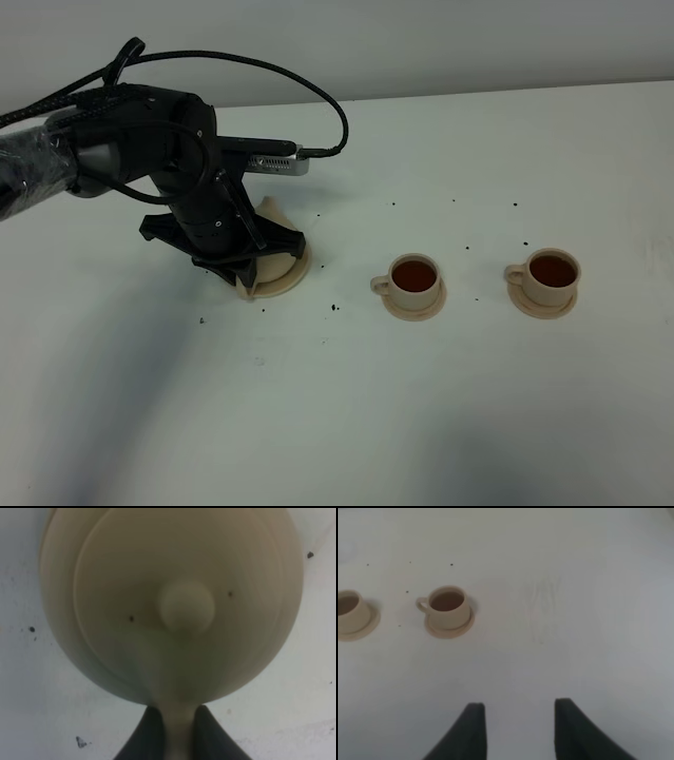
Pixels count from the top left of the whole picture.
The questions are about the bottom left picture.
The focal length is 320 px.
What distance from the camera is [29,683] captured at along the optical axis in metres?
0.16

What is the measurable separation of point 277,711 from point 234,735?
1.07 inches

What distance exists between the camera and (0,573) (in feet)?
0.47

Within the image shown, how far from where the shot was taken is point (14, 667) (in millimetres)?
157

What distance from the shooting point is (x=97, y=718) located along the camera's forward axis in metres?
0.17

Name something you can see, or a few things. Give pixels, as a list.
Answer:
- brown teapot (184,602)

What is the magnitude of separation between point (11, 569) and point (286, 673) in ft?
0.47

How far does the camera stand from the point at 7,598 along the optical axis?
0.481 feet

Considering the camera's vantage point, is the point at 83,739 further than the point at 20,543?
Yes

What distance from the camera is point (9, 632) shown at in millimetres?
152

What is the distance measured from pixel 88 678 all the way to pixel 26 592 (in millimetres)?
49

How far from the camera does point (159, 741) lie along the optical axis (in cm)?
9.7

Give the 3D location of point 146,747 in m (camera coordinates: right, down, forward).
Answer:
(-0.007, 0.031, 0.089)

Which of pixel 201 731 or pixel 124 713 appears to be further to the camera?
pixel 124 713

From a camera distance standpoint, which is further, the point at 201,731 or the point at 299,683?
the point at 299,683

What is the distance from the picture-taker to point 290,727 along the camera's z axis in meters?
0.18

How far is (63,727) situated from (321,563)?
154 mm

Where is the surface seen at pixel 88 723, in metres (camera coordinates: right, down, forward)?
(-0.044, 0.046, 0.170)
